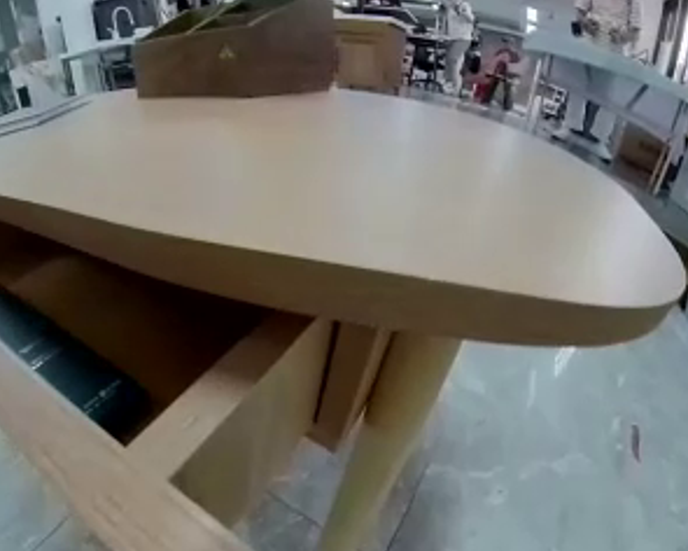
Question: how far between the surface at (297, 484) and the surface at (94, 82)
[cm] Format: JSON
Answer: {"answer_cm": 422.6}

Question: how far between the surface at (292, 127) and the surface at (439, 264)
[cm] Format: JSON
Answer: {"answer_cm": 16.0}

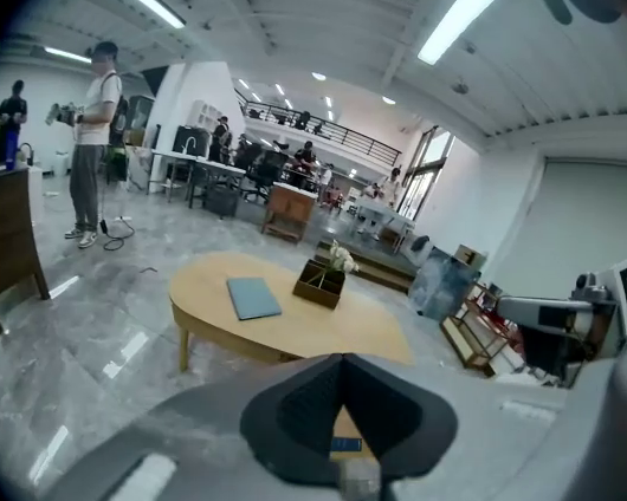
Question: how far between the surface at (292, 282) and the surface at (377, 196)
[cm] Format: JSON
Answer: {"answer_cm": 329.6}

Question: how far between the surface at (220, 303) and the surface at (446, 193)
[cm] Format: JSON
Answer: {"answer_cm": 373.1}

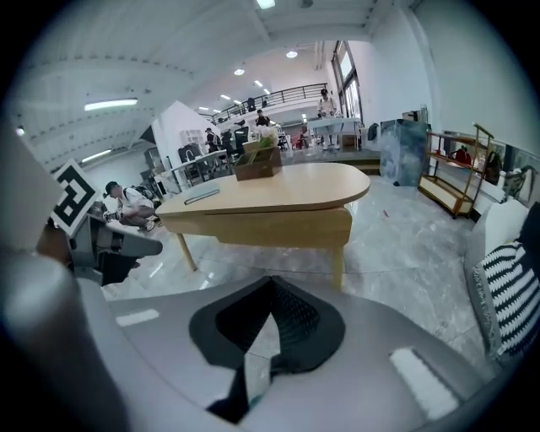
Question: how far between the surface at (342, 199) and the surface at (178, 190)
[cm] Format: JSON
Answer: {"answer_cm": 448.0}

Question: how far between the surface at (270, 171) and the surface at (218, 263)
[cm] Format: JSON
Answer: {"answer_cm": 64.0}

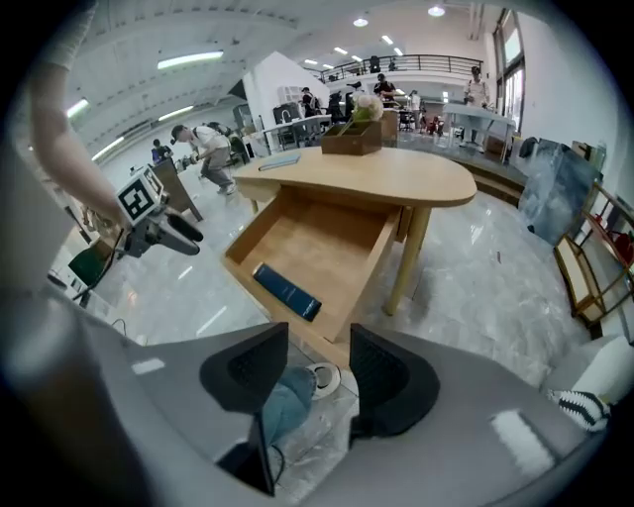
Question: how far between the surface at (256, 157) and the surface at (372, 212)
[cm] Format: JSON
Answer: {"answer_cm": 452.8}

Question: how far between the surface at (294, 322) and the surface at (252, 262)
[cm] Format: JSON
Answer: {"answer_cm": 23.6}

